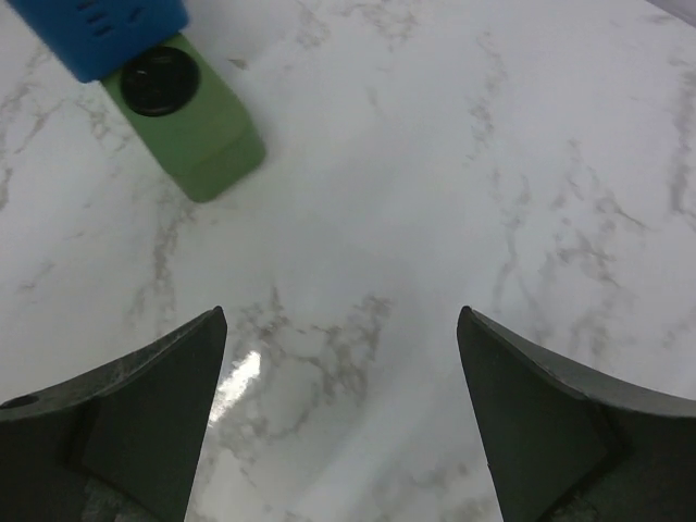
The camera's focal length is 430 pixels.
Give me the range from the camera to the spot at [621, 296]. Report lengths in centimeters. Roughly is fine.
approximately 19 centimeters

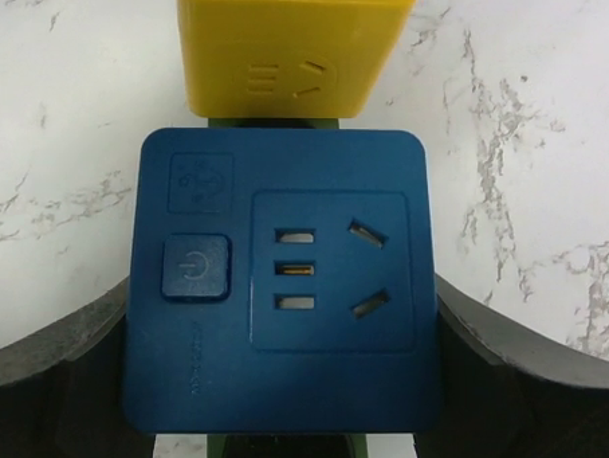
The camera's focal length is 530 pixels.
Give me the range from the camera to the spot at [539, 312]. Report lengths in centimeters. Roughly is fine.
approximately 20 centimeters

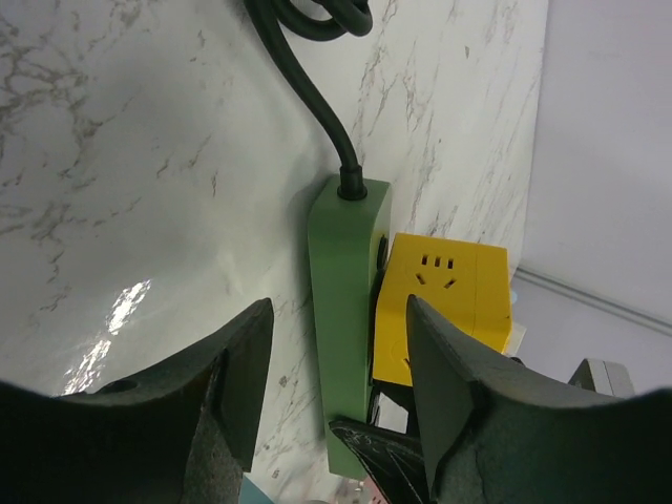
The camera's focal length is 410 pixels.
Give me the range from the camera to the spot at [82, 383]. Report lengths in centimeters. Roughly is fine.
approximately 13 centimeters

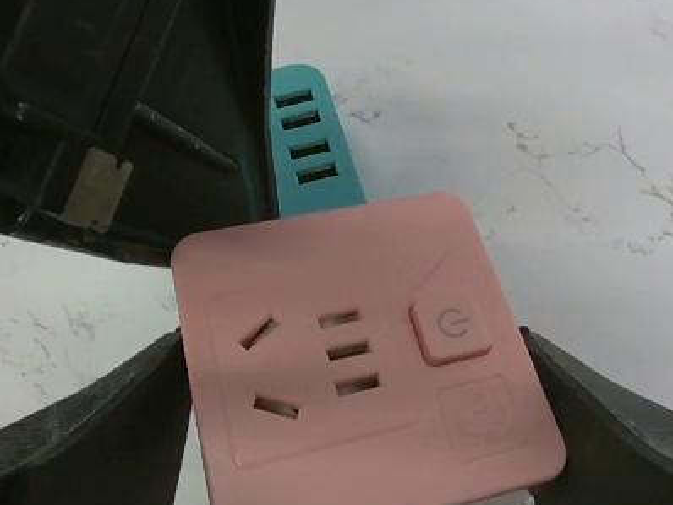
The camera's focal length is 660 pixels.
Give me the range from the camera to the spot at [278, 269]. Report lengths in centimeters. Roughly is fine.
approximately 12 centimeters

